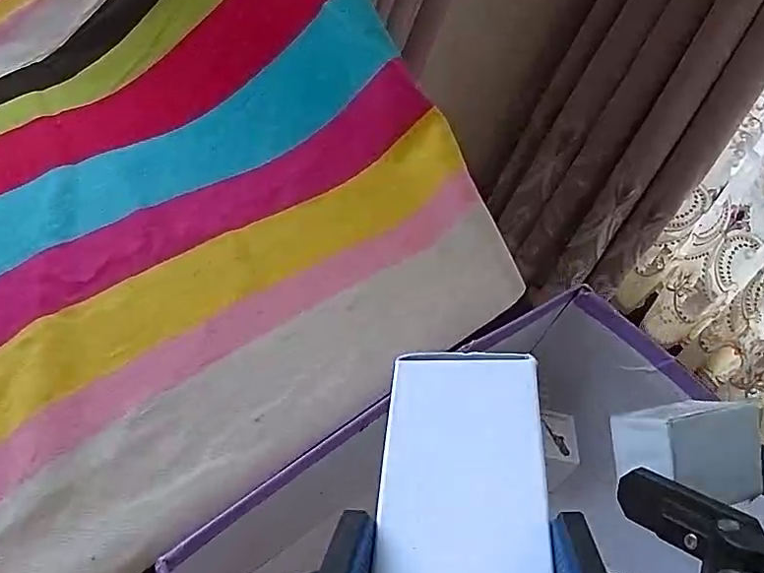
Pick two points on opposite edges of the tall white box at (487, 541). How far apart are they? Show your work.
True size ≈ 3.3 cm
Endpoints: (377, 541), (549, 541)
Size in the image = 549 - 377 = 172 px
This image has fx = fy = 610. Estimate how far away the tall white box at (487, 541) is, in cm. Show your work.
Distance = focal length * true size / size in the image = 610 * 3.3 / 172 = 11.7 cm
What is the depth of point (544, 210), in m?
1.000
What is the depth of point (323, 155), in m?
0.354
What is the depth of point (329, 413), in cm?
25.6
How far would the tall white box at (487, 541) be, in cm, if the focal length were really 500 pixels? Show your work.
Distance = focal length * true size / size in the image = 500 * 3.3 / 172 = 9.6 cm
